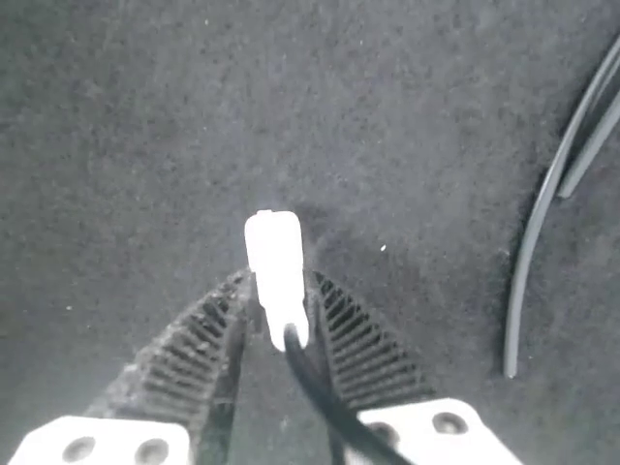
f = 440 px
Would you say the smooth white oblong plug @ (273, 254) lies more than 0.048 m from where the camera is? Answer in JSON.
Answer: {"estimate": true}
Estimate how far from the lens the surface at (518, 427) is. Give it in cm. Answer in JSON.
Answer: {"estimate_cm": 14.9}
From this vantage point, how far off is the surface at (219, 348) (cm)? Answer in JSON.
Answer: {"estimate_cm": 9.5}
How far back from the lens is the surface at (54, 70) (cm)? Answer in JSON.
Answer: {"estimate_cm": 11.5}
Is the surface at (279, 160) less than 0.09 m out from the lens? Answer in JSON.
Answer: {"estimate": false}
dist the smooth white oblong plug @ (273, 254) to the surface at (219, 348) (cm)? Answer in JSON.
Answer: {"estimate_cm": 3.2}
